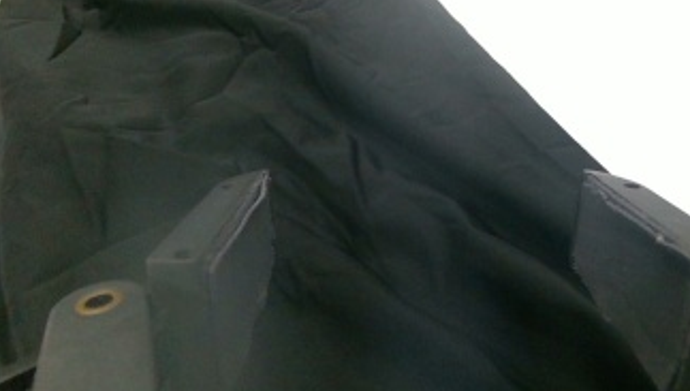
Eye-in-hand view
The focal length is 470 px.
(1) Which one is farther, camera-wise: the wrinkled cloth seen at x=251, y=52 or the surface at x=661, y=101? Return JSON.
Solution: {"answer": "wrinkled cloth seen at x=251, y=52"}
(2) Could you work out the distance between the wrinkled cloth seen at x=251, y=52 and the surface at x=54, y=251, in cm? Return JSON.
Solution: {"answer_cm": 11.4}
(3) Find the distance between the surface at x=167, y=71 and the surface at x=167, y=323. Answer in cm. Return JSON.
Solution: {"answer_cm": 17.9}
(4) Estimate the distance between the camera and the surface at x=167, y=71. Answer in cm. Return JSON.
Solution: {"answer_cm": 22.0}
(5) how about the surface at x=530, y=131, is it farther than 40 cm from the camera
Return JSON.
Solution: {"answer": false}
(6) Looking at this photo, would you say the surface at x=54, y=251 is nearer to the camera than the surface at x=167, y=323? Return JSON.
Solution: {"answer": false}
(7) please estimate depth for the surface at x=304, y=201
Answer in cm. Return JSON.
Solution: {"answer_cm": 17.6}
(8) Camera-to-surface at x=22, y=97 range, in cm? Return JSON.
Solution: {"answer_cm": 21.8}
